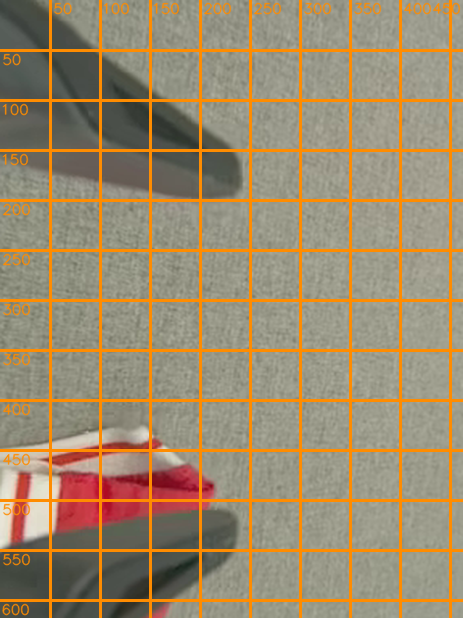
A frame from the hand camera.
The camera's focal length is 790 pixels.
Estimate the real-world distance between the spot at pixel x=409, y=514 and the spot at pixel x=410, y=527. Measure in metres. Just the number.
0.008
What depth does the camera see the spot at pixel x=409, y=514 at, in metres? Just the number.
0.369
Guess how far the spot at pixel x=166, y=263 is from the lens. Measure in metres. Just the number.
0.257
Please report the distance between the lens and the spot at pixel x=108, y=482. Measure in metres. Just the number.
0.229
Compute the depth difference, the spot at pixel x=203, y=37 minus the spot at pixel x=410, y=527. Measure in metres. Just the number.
-0.111
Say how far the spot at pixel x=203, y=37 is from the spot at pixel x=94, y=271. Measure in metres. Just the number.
0.088
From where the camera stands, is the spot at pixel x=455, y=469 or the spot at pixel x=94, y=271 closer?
spot at pixel x=94, y=271
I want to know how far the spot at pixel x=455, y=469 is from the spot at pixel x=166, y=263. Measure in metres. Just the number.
0.224
